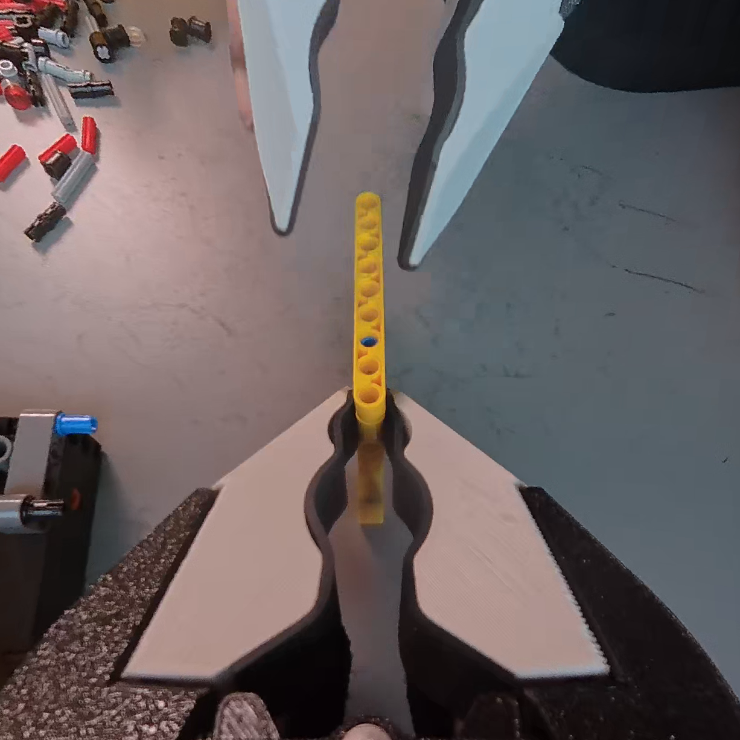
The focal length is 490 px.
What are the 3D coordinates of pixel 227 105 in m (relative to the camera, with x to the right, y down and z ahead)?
(-0.060, -0.109, 0.231)

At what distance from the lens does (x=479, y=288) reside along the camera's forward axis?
20.5 centimetres

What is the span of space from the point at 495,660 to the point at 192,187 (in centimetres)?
20.2

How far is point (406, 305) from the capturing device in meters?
0.196

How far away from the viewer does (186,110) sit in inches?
8.90

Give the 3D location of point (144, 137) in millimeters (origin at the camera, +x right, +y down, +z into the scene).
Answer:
(-90, -89, 215)

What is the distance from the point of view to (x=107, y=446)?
15.4 cm

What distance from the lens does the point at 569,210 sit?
233 mm

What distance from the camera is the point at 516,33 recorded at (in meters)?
0.125

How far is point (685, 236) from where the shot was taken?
0.776ft

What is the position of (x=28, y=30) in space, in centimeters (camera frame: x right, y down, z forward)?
(-13.7, -13.2, 22.5)

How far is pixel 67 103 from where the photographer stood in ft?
0.716

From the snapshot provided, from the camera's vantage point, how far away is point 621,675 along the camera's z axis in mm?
57

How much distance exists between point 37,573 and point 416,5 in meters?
0.307

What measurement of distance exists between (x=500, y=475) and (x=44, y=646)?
0.266 feet
